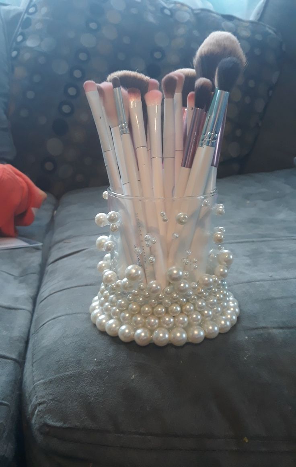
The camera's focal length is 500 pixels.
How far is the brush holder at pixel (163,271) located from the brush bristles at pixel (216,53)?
174 mm
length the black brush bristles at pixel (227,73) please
26 mm
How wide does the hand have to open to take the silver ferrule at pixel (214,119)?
11 mm
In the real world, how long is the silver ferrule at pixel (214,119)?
42 mm
